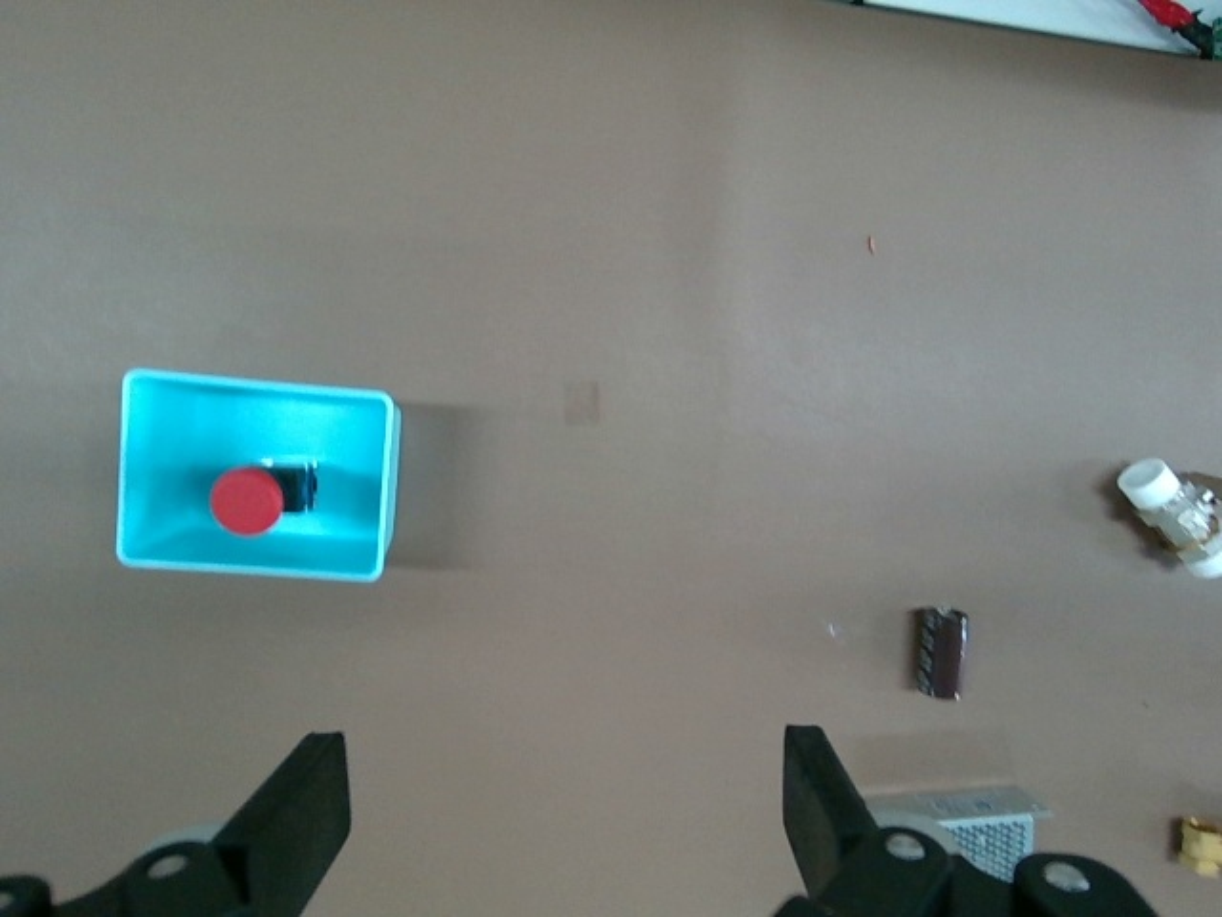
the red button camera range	15.9 inches
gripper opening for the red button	1.5 inches
